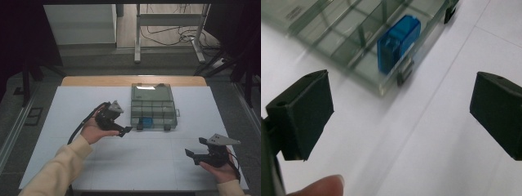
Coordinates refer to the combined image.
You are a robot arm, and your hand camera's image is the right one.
Tell me the distance from the viewpoint to point (x=498, y=99). Round it.
=> I'd say 8 cm.
How far does the box at (x=339, y=33) lie from the point of view of this shot? Round it.
=> Estimated at 24 cm.
Am I right that point (x=434, y=126) is closer to the camera than point (x=383, y=26), or not? (Y/N)
=> Y.
Where along the depth axis is point (x=433, y=33), counting from the camera? Round it.
=> Point (x=433, y=33) sits about 25 cm away.
closer one? point (x=414, y=37) / point (x=309, y=87)
=> Point (x=309, y=87) is closer.
Depth of point (x=485, y=10) from the viewer? Round it.
=> About 26 cm.
How far would I have to move to get from point (x=485, y=10) to the box at (x=339, y=33) in a straight line? Round it.
=> About 22 cm, straight-line.
